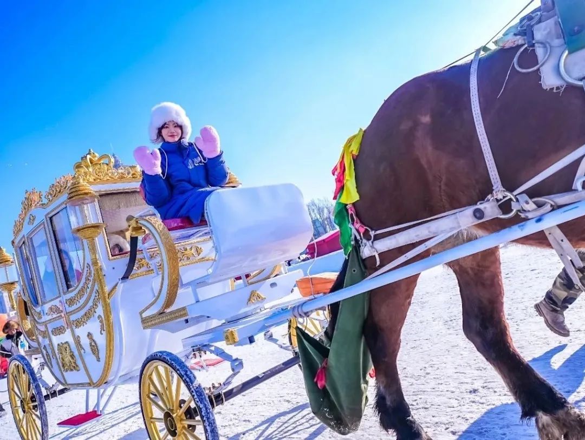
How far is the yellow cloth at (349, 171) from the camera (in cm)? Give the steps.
Endpoints: (353, 134), (348, 204)
Actual span ≈ 30.9 cm
Apparent span = √((353 - 348)² + (204 - 134)²) = 70 px
Focal length ≈ 440 px
Depth = focal length · actual span / apparent span = 440 · 30.9 / 70 = 194.2 cm
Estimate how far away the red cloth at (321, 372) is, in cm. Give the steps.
Endpoints: (325, 359), (323, 388)
Actual span ≈ 14.0 cm
Apparent span = √((325 - 323)² + (388 - 359)²) = 29 px
Depth = focal length · actual span / apparent span = 440 · 14.0 / 29 = 212.4 cm
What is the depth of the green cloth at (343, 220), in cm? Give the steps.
Endpoints: (336, 198), (348, 254)
Actual span ≈ 25.8 cm
Apparent span = √((348 - 336)² + (254 - 198)²) = 57 px
Depth = focal length · actual span / apparent span = 440 · 25.8 / 57 = 199.2 cm
